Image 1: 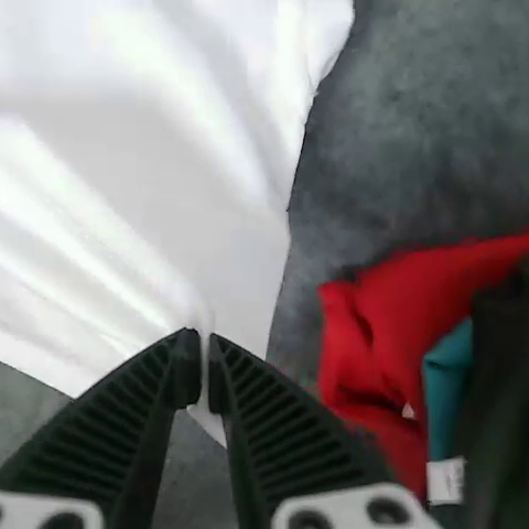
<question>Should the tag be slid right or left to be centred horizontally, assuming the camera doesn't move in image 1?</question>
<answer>Left.</answer>
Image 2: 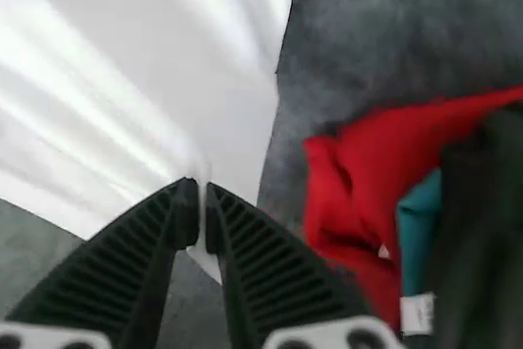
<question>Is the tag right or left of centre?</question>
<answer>Right.</answer>
